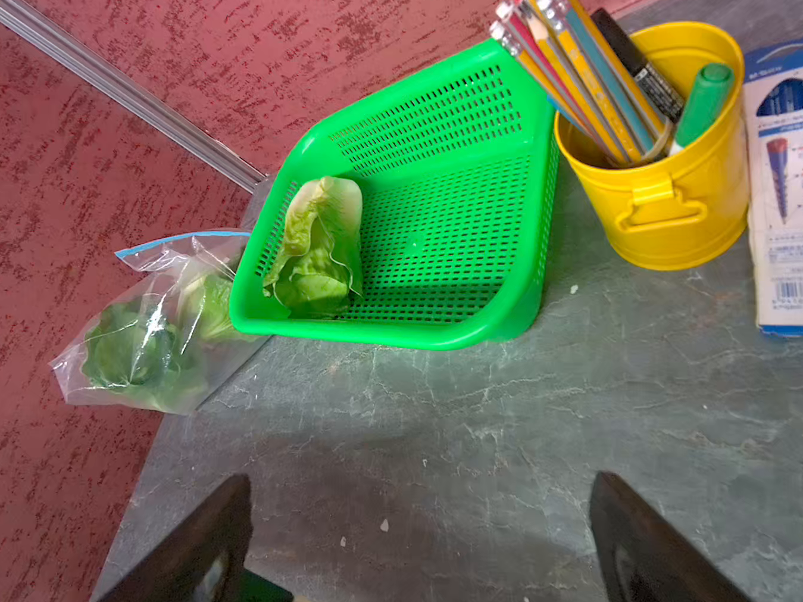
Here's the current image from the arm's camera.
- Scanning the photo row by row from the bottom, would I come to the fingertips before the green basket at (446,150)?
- Yes.
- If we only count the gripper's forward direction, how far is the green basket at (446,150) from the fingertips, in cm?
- Estimated 40.8 cm.
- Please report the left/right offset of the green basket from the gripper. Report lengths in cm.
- 3.4 cm right or so.
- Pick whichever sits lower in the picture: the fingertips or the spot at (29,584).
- In the picture, the spot at (29,584) appears lower than the fingertips.
